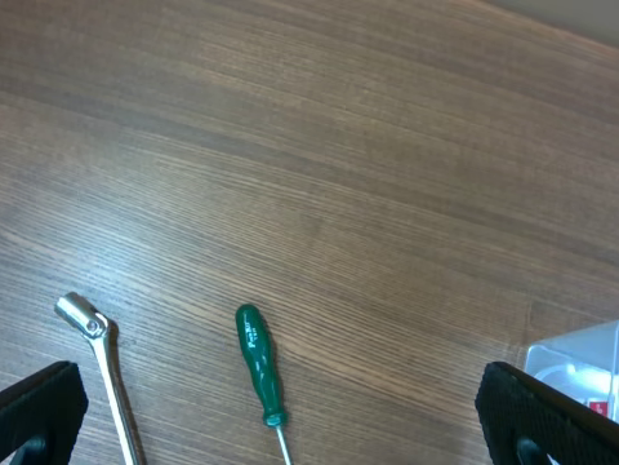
Pixel (489, 200) has a depth from the camera of 0.34 metres.
Between pixel (556, 22) and pixel (472, 308), the one that lies farther from the camera is pixel (556, 22).
Going straight from pixel (475, 322) to pixel (472, 308) covers 0.01 metres.
The segment joining pixel (556, 22) and pixel (112, 206) has a length of 0.45 metres.
The distance between the lens and pixel (475, 322) is 0.30 metres.
Between pixel (321, 100) and pixel (112, 206), the object deeper in the scene is pixel (321, 100).
